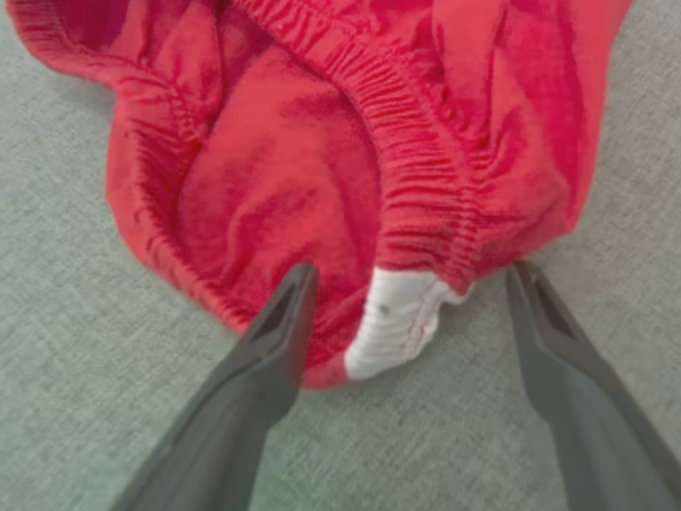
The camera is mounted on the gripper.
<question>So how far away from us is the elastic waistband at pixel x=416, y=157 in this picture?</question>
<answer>10.0 centimeters</answer>
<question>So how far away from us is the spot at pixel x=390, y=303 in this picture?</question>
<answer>9.2 centimeters</answer>
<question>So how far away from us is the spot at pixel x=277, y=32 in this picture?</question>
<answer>13.9 centimeters</answer>
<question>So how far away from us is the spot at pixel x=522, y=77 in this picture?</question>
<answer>11.0 centimeters</answer>
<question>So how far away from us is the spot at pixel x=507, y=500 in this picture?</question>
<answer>9.1 centimeters</answer>
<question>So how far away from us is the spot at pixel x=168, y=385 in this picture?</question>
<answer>11.5 centimeters</answer>
